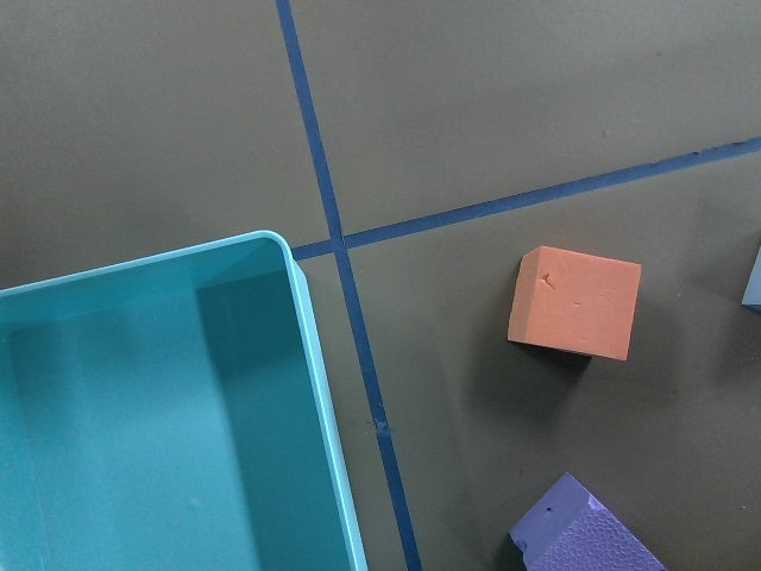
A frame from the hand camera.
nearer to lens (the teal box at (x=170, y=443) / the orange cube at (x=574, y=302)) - The orange cube.
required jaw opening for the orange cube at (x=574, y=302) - 3 inches.
